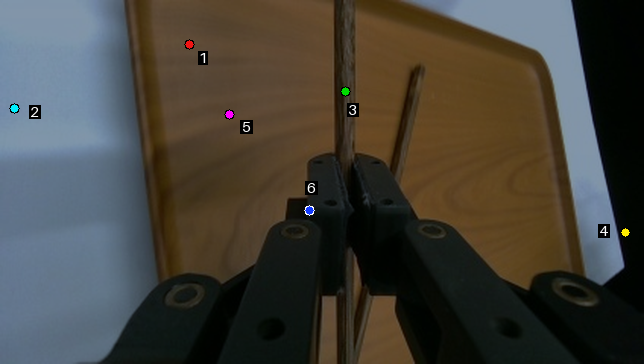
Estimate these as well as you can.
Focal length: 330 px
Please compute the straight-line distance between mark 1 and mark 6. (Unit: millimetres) Approx. 89 mm
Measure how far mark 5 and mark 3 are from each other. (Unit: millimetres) Approx. 60 mm
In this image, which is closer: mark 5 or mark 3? Mark 3
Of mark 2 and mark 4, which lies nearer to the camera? Mark 2
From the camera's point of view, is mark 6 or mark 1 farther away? Mark 1
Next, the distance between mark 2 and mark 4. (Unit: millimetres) Approx. 659 mm
